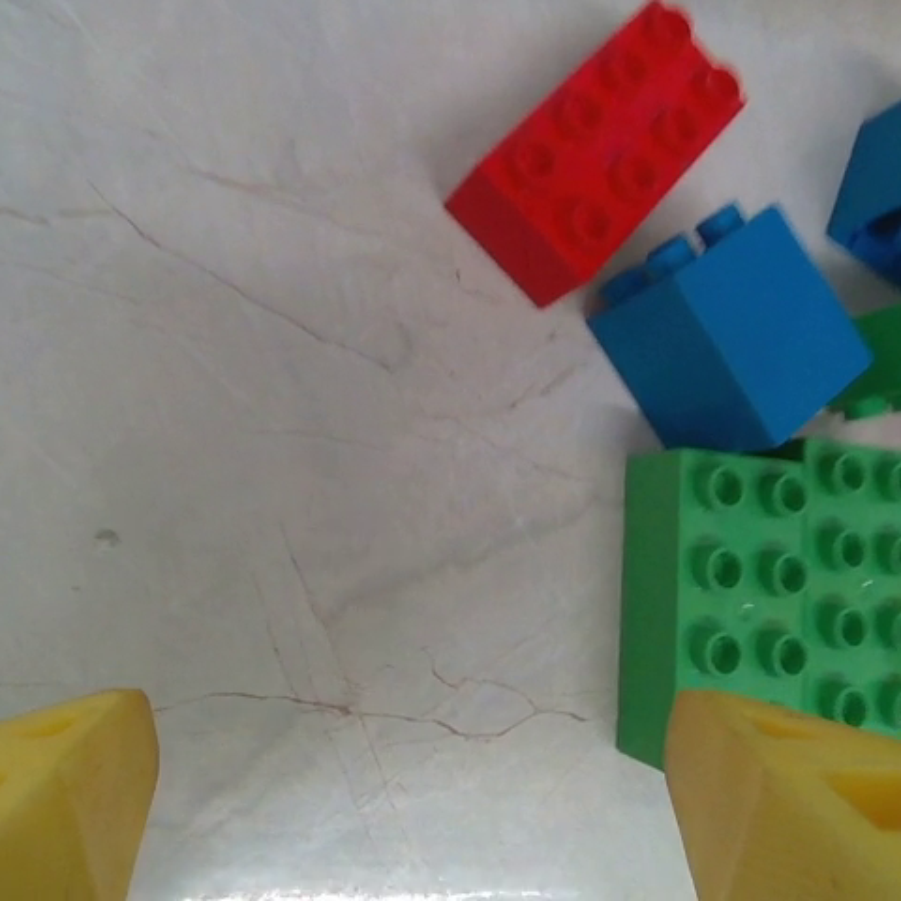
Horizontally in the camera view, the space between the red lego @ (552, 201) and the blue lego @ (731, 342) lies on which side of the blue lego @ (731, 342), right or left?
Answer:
left
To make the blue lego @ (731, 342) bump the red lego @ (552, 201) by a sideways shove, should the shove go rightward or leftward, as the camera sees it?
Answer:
leftward
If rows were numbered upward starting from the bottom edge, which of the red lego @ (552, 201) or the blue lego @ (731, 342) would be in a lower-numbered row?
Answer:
the blue lego
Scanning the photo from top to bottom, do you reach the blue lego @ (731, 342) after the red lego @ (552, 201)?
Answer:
yes
